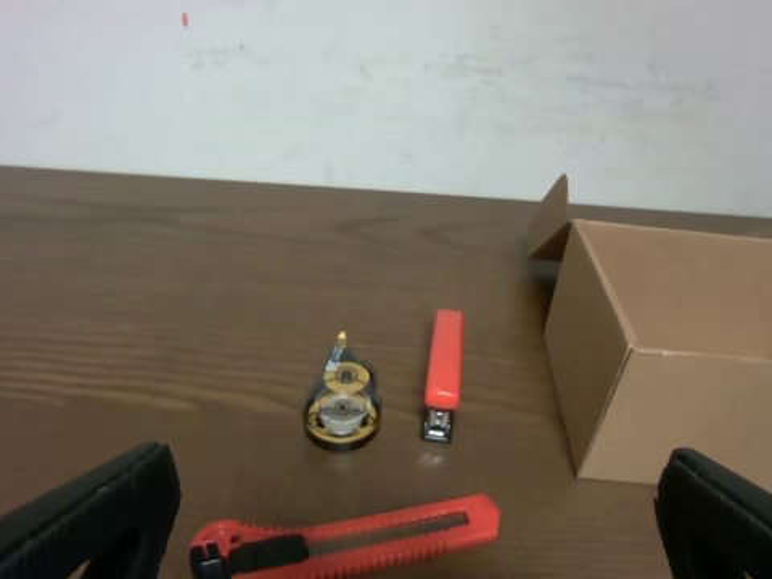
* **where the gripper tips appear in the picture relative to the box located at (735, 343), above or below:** below
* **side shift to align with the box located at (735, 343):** 24.5 cm to the right
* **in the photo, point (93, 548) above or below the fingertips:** below
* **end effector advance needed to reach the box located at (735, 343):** 27.0 cm
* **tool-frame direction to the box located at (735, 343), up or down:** down
